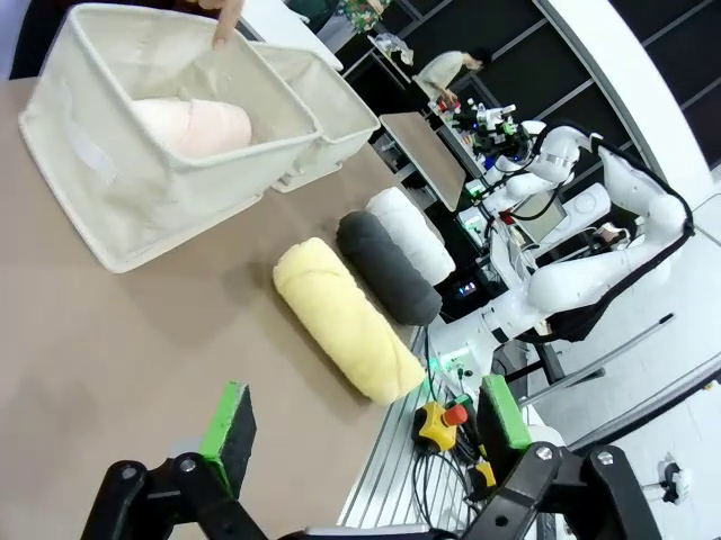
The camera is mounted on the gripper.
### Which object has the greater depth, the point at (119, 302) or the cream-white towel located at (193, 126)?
the cream-white towel located at (193, 126)

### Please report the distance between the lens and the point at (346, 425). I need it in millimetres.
about 437 millimetres

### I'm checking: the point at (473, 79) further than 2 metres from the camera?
yes

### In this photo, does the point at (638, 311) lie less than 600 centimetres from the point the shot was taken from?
yes

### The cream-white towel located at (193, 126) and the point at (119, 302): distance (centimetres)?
about 21 centimetres

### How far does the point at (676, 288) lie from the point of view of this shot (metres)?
about 2.81 metres

